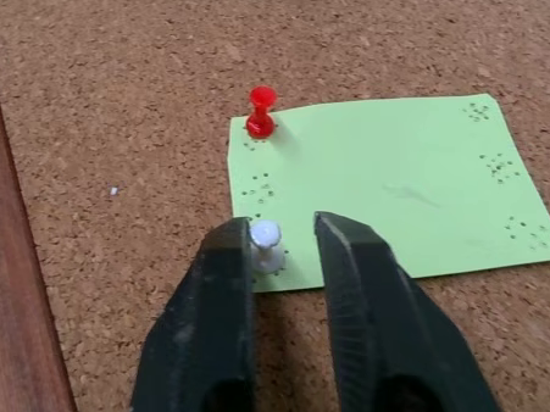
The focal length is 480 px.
pixel of the red pushpin - [262, 115]
depth of the green note seen at [390, 187] - 0.12 m
Distance (point [346, 202], point [372, 173]) - 0.01 m
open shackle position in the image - Not in view
